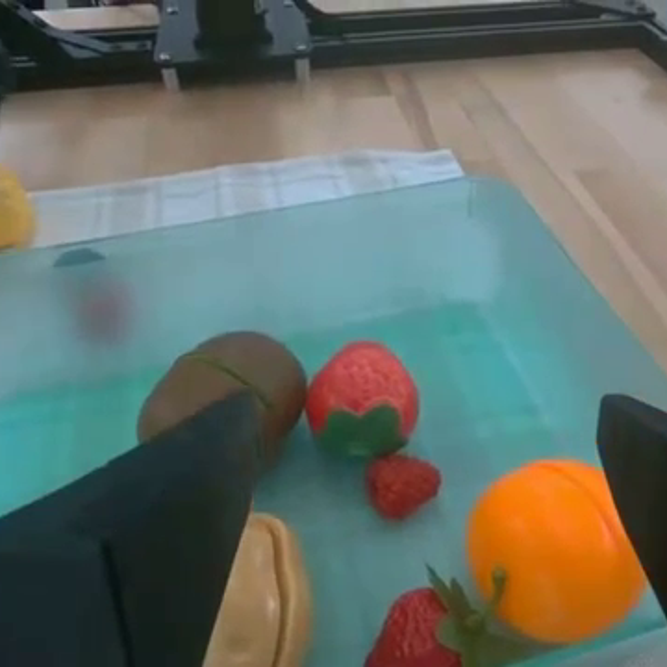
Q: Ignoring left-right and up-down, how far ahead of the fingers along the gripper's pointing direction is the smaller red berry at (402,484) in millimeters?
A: 89 mm
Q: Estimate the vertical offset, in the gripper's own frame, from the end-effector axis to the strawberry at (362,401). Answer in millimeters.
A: 42 mm down
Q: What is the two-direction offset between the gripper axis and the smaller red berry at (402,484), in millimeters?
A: 2 mm right, 72 mm down
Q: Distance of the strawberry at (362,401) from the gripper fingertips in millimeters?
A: 106 mm
